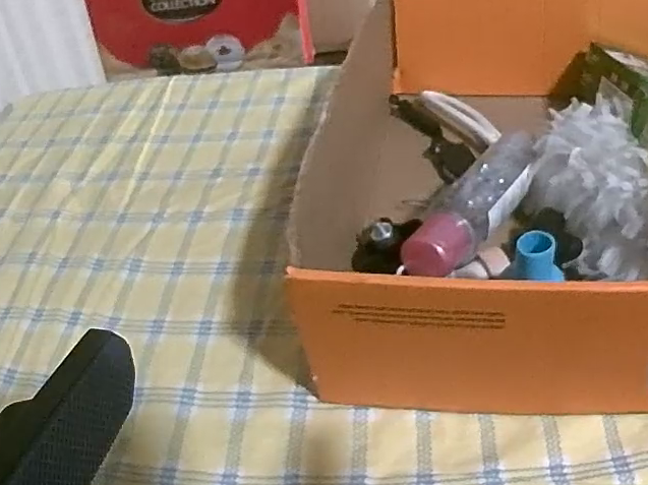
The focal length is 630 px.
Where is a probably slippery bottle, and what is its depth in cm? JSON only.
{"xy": [480, 190], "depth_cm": 33.3}
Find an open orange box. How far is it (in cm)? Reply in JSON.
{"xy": [572, 343], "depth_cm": 23.0}
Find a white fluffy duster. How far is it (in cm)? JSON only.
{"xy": [597, 190], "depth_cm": 31.4}
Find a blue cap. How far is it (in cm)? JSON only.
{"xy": [538, 256], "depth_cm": 25.9}
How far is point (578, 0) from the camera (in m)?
0.444
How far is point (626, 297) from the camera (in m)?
0.210
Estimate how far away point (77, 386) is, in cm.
8.1
